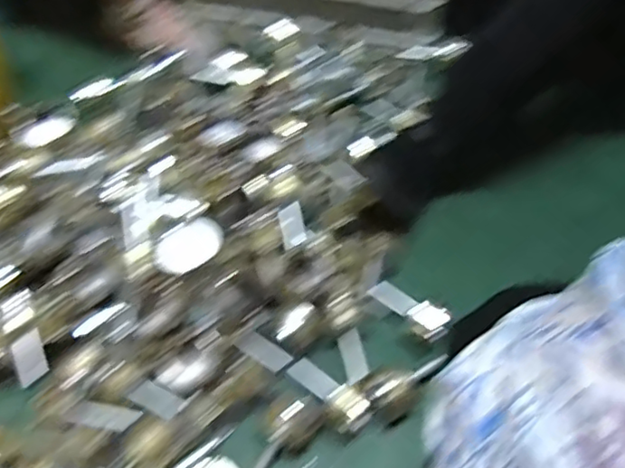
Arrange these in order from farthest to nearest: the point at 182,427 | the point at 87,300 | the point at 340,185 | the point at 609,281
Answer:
the point at 340,185, the point at 87,300, the point at 182,427, the point at 609,281

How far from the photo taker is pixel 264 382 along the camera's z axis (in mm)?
728

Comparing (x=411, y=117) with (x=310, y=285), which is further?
(x=411, y=117)

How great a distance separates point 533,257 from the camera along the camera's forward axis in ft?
3.296

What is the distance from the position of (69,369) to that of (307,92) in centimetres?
55.6

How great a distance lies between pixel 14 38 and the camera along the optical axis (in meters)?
1.100

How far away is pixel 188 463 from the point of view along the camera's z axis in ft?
2.168

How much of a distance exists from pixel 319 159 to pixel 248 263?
254 millimetres

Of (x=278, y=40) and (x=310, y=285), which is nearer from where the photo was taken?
(x=310, y=285)

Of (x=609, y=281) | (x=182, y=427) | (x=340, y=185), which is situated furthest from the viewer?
(x=340, y=185)

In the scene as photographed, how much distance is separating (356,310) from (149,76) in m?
0.554

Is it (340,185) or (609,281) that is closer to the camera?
(609,281)

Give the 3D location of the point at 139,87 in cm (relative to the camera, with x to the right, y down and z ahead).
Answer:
(-29.2, -24.9, 102.4)

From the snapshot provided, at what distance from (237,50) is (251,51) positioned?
3.7cm

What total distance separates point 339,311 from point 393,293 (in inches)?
3.33

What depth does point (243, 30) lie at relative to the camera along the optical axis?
117.4 centimetres

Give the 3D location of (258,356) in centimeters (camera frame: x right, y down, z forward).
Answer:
(-6.7, 15.2, 74.7)

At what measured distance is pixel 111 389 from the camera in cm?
70.6

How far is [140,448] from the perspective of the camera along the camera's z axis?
2.132ft

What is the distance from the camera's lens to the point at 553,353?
0.259 m

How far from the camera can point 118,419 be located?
70.1 cm

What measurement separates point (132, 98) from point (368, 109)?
1.310 ft

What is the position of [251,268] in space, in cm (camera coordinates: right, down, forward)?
(-7.7, 4.4, 76.5)
